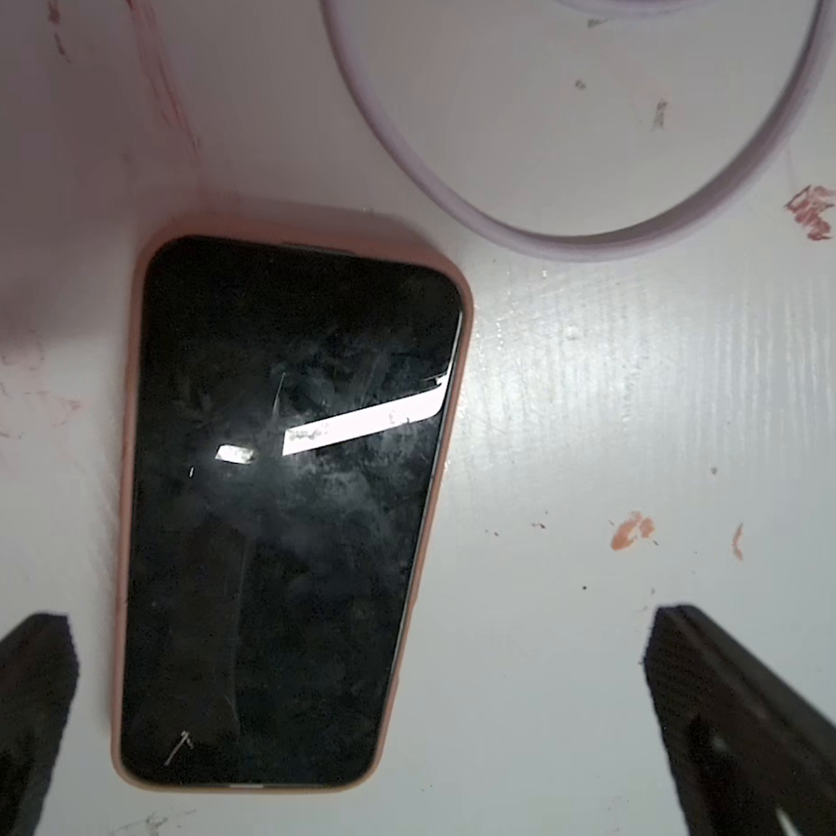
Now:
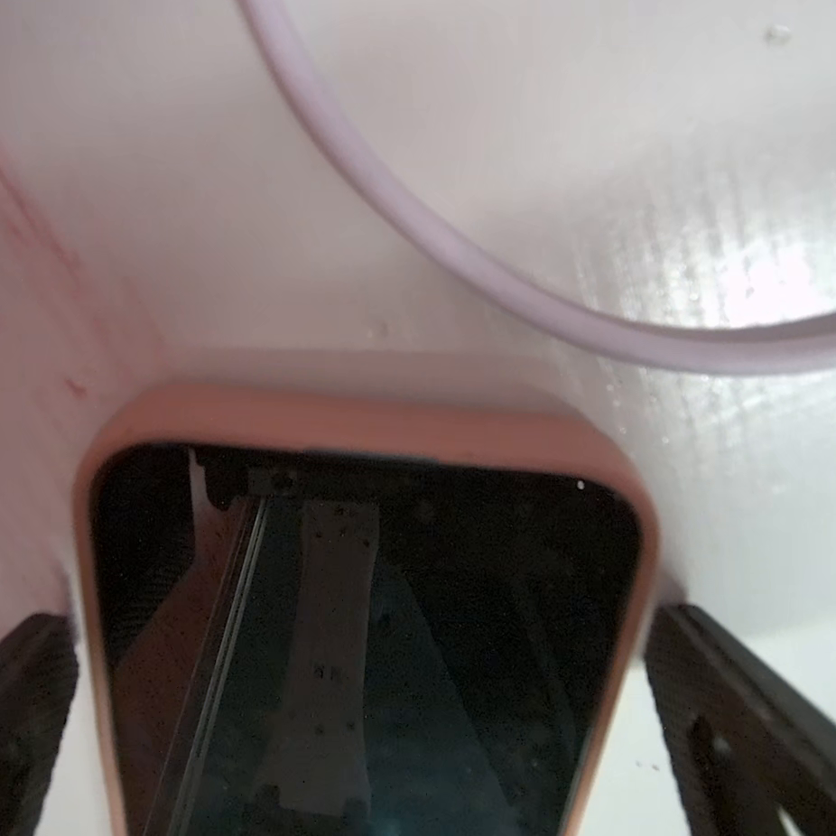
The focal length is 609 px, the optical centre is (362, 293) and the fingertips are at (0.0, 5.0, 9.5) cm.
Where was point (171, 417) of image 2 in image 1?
[217, 224]
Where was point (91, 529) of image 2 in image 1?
[143, 292]
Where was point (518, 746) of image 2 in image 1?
[395, 460]
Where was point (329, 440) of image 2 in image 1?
[304, 241]
